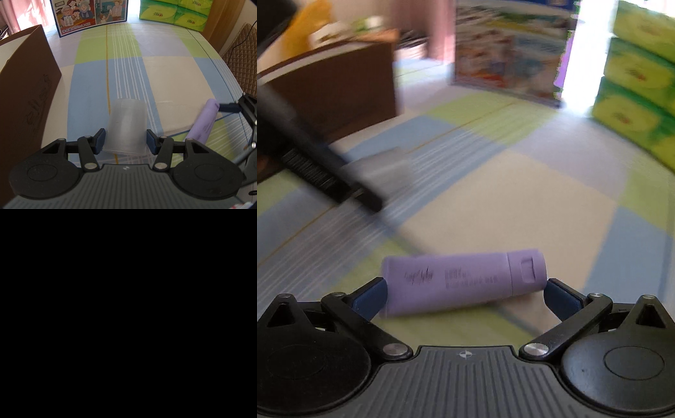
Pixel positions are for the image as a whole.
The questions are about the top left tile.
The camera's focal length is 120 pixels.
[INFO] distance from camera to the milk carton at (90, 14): 272 millimetres
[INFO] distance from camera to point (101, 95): 203 millimetres
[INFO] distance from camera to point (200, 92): 218 millimetres
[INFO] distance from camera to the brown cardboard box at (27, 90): 120 millimetres
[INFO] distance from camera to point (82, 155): 70 millimetres
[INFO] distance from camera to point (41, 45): 132 millimetres
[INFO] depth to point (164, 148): 79 millimetres
